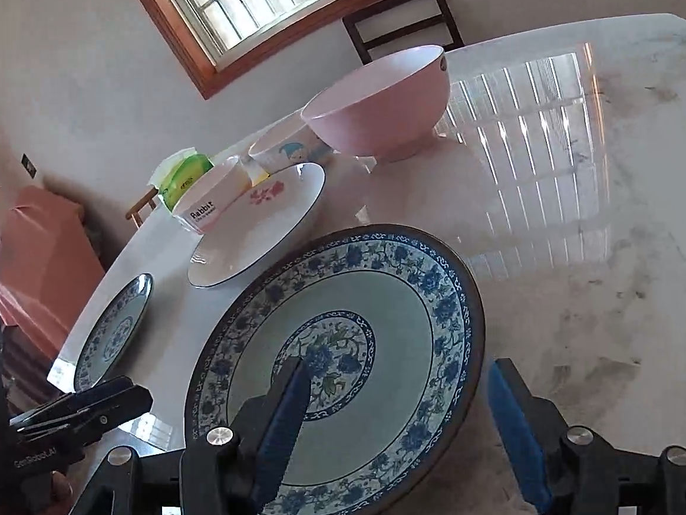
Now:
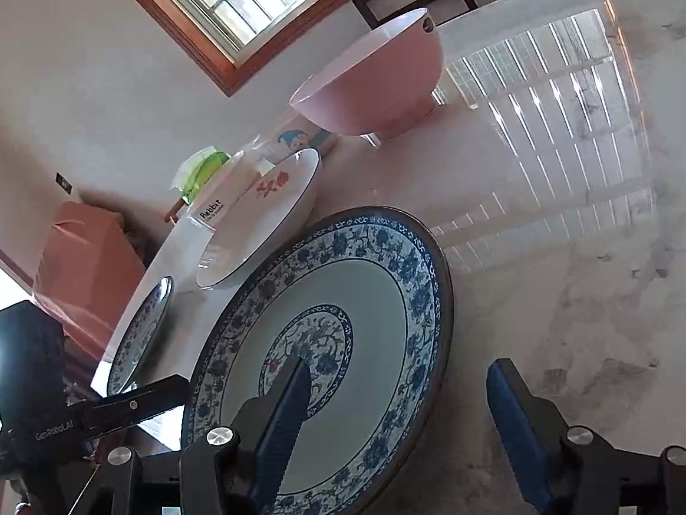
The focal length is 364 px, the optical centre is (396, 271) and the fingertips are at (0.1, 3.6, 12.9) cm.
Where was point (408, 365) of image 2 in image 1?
[437, 362]
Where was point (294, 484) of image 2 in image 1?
[325, 474]
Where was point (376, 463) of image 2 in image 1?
[419, 445]
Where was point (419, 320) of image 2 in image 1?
[446, 325]
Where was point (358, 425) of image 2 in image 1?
[391, 415]
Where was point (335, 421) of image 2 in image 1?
[365, 413]
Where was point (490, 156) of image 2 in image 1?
[483, 185]
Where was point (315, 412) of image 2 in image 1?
[340, 407]
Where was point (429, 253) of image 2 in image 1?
[453, 270]
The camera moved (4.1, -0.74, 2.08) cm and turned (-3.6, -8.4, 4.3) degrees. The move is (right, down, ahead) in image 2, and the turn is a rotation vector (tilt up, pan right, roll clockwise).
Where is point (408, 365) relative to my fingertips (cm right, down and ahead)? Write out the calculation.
Same point in image 1: (437, 362)
Lens distortion: small
Corrected for the turn = (437, 362) rotated by (3.6, 8.4, -4.3) degrees = (497, 335)
Parallax in x = 497 - 408 = 89 px
Pixels from centre = 497 - 396 = 101 px
Depth = (focal length * move right - pixels from centre * move ahead) / parallax = (364 * 4.1 - 101 * 2.08) / 89 = (1492.4 - 210.08) / 89 = 1282.32 / 89 = 14.4 cm
Right of the camera = (x - centre x) * depth / focal length = (408 - 396) * 14.4 / 364 = 0.5 cm
Down from the camera = (y - centre y) * depth / focal length = (365 - 271) * 14.4 / 364 = 3.7 cm
Offset = (right, down, depth) - fingertips = (0.5, 3.7, 14.4) - (0.1, 3.6, 12.9) = (0.4, 0.1, 1.5) cm
If I closed now, would that point be between the fingertips? maybe
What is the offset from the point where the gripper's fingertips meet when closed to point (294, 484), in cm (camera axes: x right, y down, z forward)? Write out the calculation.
Same point in image 1: (325, 474)
Lens distortion: too large to triangulate
Estimated depth ~ 13.7 cm
Right of the camera ~ -4.5 cm
Down from the camera ~ 9.5 cm
Offset = (right, down, depth) - fingertips = (-4.5, 9.5, 13.7) - (0.1, 3.6, 12.9) = (-4.6, 5.9, 0.8) cm
If I closed now, would that point be between the fingertips? no
